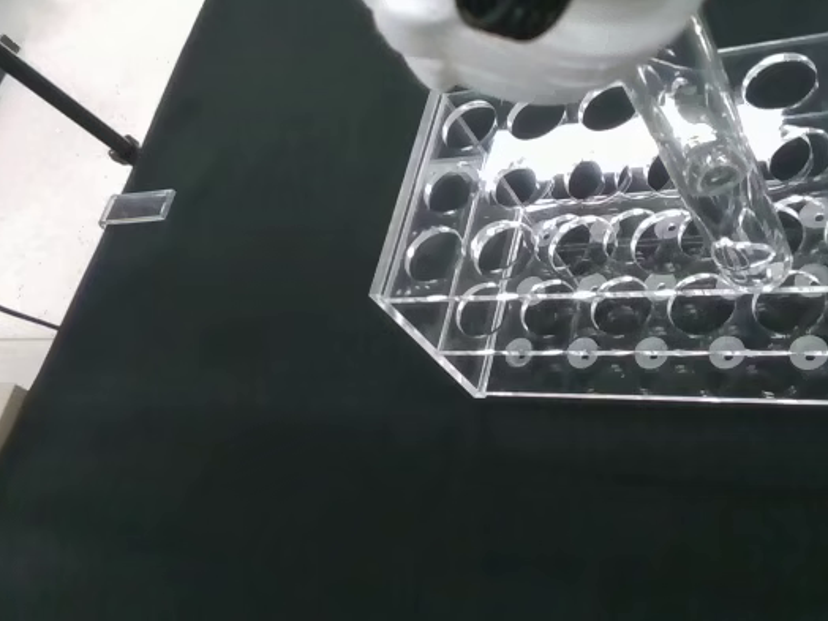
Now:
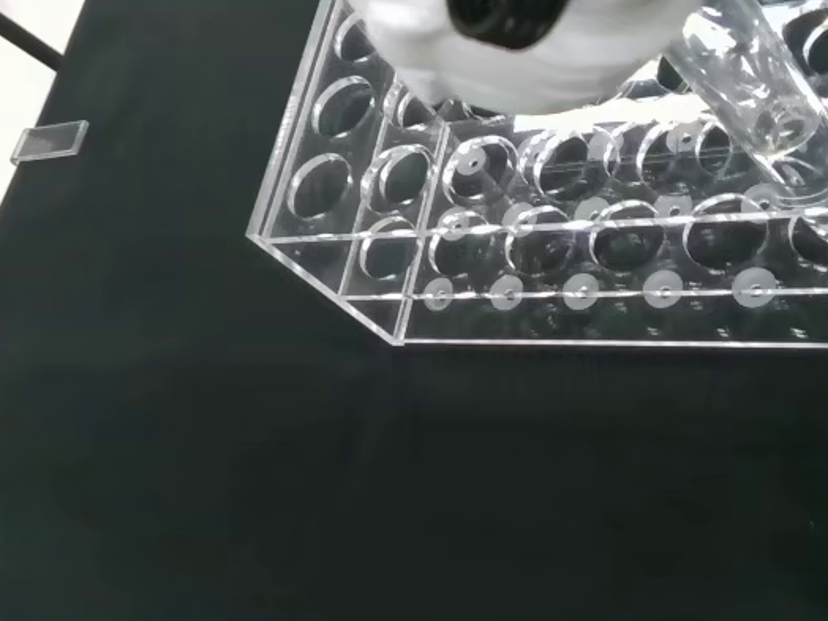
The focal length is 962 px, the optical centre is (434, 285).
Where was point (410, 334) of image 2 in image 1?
[490, 387]
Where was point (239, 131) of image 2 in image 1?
[322, 204]
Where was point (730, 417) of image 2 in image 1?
[788, 465]
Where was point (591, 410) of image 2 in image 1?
[662, 457]
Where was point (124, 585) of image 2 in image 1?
[222, 612]
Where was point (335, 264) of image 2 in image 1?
[436, 323]
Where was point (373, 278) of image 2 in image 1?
[468, 336]
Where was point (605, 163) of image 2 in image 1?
[672, 242]
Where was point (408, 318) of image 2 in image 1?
[489, 373]
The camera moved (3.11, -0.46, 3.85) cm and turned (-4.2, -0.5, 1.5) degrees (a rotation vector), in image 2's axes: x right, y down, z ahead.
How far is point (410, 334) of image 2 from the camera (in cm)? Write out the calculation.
Same point in image 1: (490, 387)
Lens distortion: small
Corrected for the turn = (490, 387) rotated by (4.2, 0.5, -1.5) degrees = (500, 315)
Disparity in x = 500 − 410 = 90 px
Pixels from centre = 500 − 434 = 66 px
Depth = (focal length × move right − pixels from centre × move ahead) ÷ disparity = (962 × 3.11 − 66 × 3.85) ÷ 90 = (2991.82 − 254.1) ÷ 90 = 2737.72 ÷ 90 = 30.4 cm
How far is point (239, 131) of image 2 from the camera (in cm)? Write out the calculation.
Same point in image 1: (322, 204)
Lens distortion: small
Corrected for the turn = (322, 204) rotated by (4.2, 0.5, -1.5) degrees = (327, 135)
Disparity in x = 327 − 239 = 88 px
Pixels from centre = 327 − 434 = -107 px
Depth = (focal length × move right − pixels from centre × move ahead) ÷ disparity = (962 × 3.11 − (-107) × 3.85) ÷ 88 = (2991.82 − (-411.95)) ÷ 88 = 3403.77 ÷ 88 = 38.7 cm
